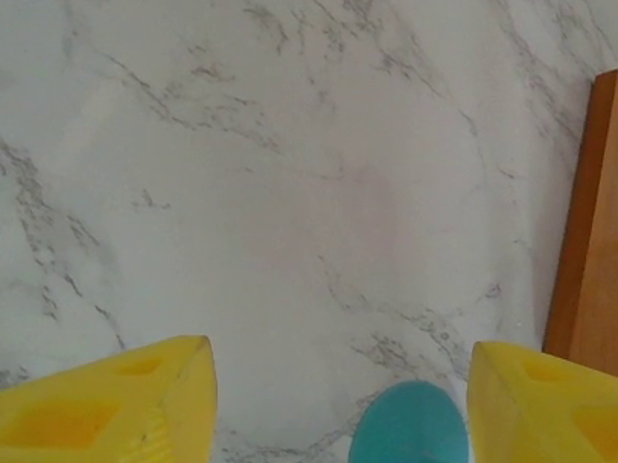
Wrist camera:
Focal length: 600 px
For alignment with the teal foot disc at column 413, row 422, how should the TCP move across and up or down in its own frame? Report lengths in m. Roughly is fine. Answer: 0.03 right, 0.17 down
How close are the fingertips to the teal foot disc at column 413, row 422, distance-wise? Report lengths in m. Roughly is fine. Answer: 0.22
